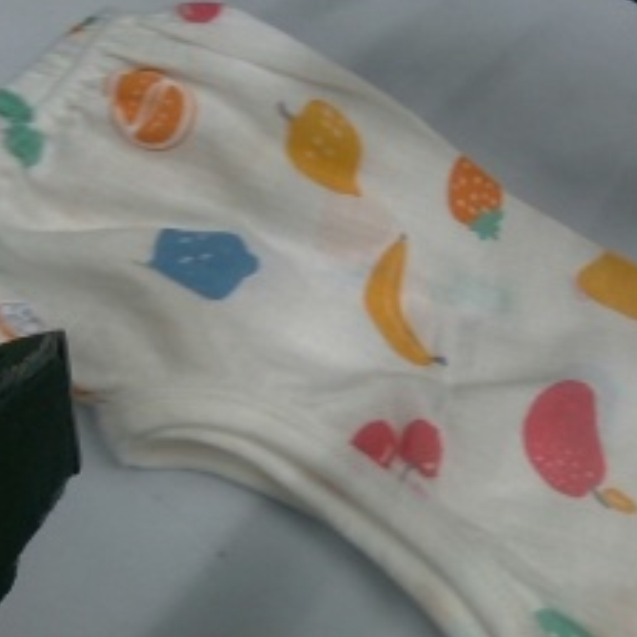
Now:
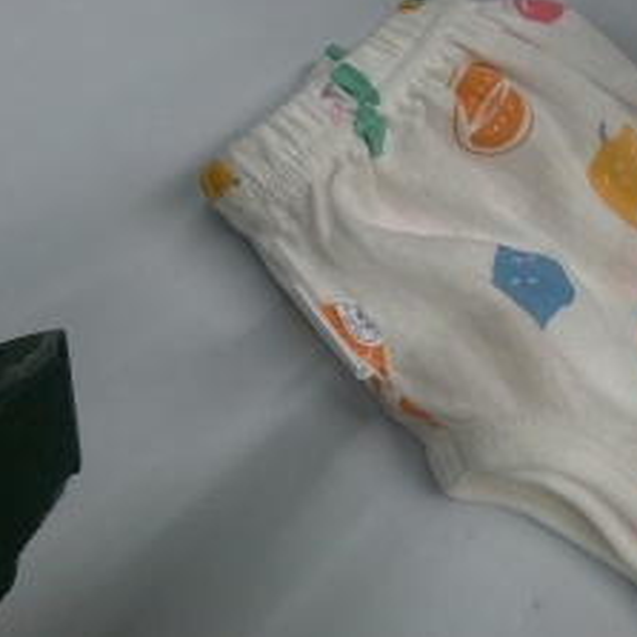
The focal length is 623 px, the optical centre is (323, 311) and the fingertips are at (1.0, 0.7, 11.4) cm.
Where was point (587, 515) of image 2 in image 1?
[252, 462]
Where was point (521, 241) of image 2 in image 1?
[206, 223]
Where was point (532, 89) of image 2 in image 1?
[199, 84]
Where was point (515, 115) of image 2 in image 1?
[175, 110]
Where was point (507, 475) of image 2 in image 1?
[156, 435]
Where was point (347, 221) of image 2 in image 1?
out of view
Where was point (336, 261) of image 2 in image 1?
[1, 267]
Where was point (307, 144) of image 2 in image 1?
out of view
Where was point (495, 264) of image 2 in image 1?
[157, 247]
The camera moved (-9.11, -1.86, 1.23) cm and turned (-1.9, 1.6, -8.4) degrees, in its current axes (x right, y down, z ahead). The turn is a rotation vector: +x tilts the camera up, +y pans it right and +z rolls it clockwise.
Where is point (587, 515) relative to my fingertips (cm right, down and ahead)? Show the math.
Match in image 1: (252, 462)
Lens distortion: small
Without the rotation = (252, 462) rotated by (1.9, -1.6, 8.4) degrees = (215, 428)
Disparity in x = 215 - 587 = -372 px
Pixels from centre = 215 - 323 = -108 px
Depth = (focal length × move right - pixels from centre × move ahead) / disparity = (623 × (-9.11) - (-108) × 1.23) / (-372) = (-5675.53 - (-132.84)) / (-372) = -5542.69 / (-372) = 14.9 cm
Right of the camera = (x - centre x) × depth / focal length = (587 - 323) × 14.9 / 623 = 6.3 cm
Down from the camera = (y - centre y) × depth / focal length = (515 - 311) × 14.9 / 623 = 4.9 cm
From the fingertips = (right, down, depth) - fingertips = (6.3, 4.9, 14.9) - (1.0, 0.7, 11.4) = (5.3, 4.2, 3.5) cm
If I closed now, would that point be between the fingertips? no
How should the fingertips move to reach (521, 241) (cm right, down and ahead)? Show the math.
Match in image 1: (206, 223)
Lens distortion: small
Without the rotation = (206, 223) rotated by (1.9, -1.6, 8.4) degrees = (203, 184)
Disparity in x = 203 - 521 = -318 px
Pixels from centre = 203 - 323 = -120 px
Depth = (focal length × move right - pixels from centre × move ahead) / disparity = (623 × (-9.11) - (-120) × 1.23) / (-318) = (-5675.53 - (-147.6)) / (-318) = -5527.93 / (-318) = 17.4 cm
Right of the camera = (x - centre x) × depth / focal length = (521 - 323) × 17.4 / 623 = 5.5 cm
Down from the camera = (y - centre y) × depth / focal length = (241 - 311) × 17.4 / 623 = -2.0 cm
From the fingertips = (right, down, depth) - fingertips = (5.5, -2.0, 17.4) - (1.0, 0.7, 11.4) = (4.5, -2.7, 6.0) cm
If I closed now, would that point be between the fingertips? no
